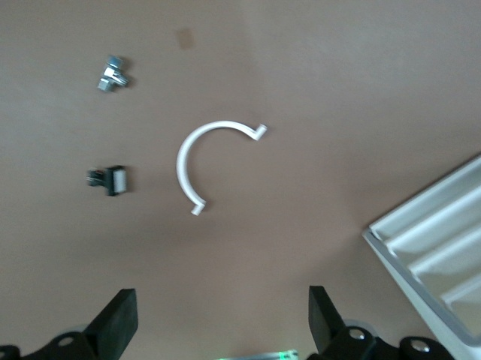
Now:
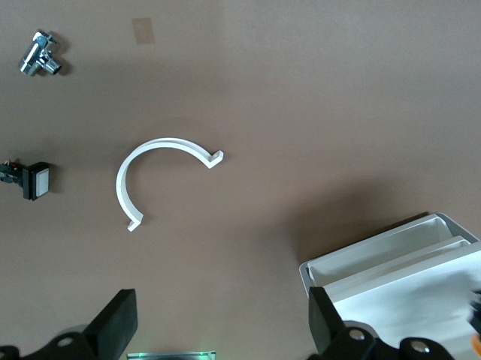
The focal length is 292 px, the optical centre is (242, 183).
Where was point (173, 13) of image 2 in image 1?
[205, 19]
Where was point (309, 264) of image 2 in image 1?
[373, 227]
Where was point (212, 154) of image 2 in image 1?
[255, 129]
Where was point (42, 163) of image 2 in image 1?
[119, 166]
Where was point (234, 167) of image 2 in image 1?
[277, 138]
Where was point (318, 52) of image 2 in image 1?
[328, 20]
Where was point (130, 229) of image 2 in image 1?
[195, 213]
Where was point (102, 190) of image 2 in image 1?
[168, 181]
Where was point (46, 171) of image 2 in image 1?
[123, 171]
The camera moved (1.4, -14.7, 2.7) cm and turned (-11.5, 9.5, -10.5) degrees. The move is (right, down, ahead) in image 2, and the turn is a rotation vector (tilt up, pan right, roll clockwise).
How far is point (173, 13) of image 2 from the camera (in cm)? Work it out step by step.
Match in image 1: (205, 19)
Lens distortion: small
Corrected for the turn = (205, 19) rotated by (11.5, -9.5, 10.5) degrees = (187, -86)
Disparity in y = -86 − 13 = -99 px
Pixels from centre = -86 − 183 = -269 px
Depth = (focal length × move down − pixels from centre × move ahead) / disparity = (292 × (-14.7) − (-269) × 2.7) / (-99) = (-4292.4 − (-726.3)) / (-99) = -3566.1 / (-99) = 36.0 cm
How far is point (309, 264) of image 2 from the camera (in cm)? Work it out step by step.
Match in image 1: (373, 227)
Lens distortion: small
Corrected for the turn = (373, 227) rotated by (11.5, -9.5, 10.5) degrees = (313, 185)
Disparity in y = 185 − 264 = -79 px
Pixels from centre = 185 − 183 = 2 px
Depth = (focal length × move down − pixels from centre × move ahead) / disparity = (292 × (-14.7) − 2 × 2.7) / (-79) = (-4292.4 − 5.4) / (-79) = -4297.8 / (-79) = 54.4 cm
